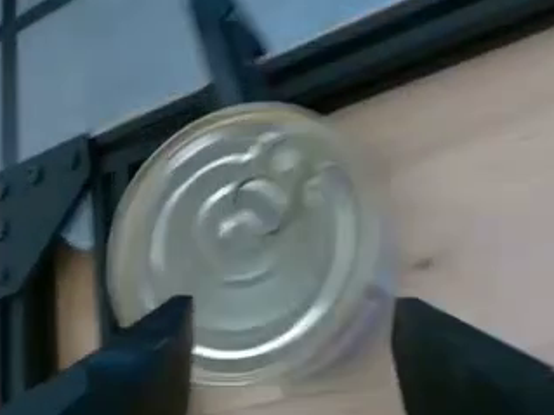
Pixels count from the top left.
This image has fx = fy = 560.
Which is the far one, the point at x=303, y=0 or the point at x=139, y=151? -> the point at x=303, y=0
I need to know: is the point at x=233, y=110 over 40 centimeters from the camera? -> no
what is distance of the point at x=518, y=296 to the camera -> 17.5 centimeters
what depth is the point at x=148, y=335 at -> 8.7 centimeters
